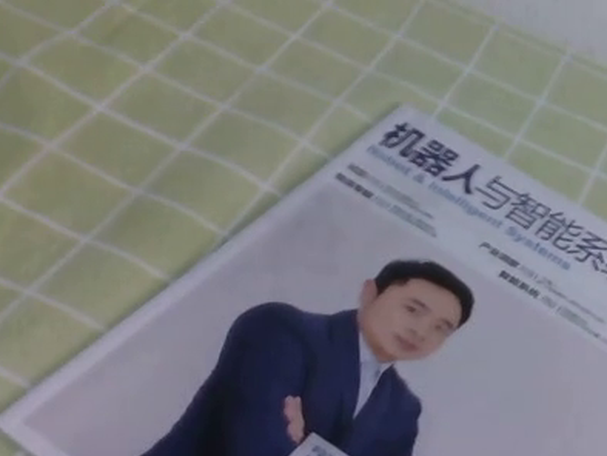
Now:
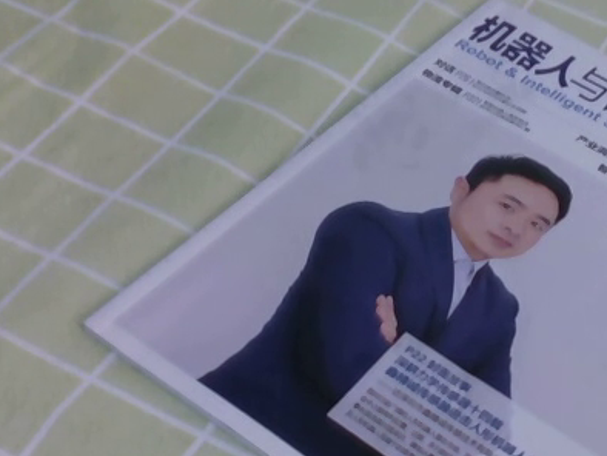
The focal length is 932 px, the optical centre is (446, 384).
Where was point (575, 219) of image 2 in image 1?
[476, 323]
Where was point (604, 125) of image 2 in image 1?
[506, 233]
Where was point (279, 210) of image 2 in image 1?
[193, 308]
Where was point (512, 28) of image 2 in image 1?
[421, 135]
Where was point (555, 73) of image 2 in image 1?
[460, 180]
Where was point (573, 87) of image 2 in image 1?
[478, 194]
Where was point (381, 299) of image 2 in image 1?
[289, 400]
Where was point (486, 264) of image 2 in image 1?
[391, 366]
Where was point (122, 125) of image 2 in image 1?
[38, 221]
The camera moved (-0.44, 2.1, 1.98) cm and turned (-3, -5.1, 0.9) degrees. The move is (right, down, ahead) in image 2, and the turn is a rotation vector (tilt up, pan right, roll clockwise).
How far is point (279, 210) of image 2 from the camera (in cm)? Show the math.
Match in image 1: (193, 308)
Lens distortion: small
With the camera's turn undone = (193, 308) rotated by (3, 5.1, -0.9) degrees = (278, 264)
Parallax in y = 264 − 210 = 54 px
Pixels from centre = 264 − 384 = -120 px
Depth = (focal length × move down − pixels from centre × move ahead) / parallax = (932 × 2.1 − (-120) × 1.98) / 54 = (1957.2 − (-237.6)) / 54 = 2194.8 / 54 = 40.6 cm
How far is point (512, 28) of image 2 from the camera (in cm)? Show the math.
Match in image 1: (421, 135)
Lens distortion: small
With the camera's turn undone = (421, 135) rotated by (3, 5.1, -0.9) degrees = (500, 81)
Parallax in y = 81 − 28 = 53 px
Pixels from centre = 81 − 384 = -303 px
Depth = (focal length × move down − pixels from centre × move ahead) / parallax = (932 × 2.1 − (-303) × 1.98) / 53 = (1957.2 − (-599.94)) / 53 = 2557.14 / 53 = 48.2 cm
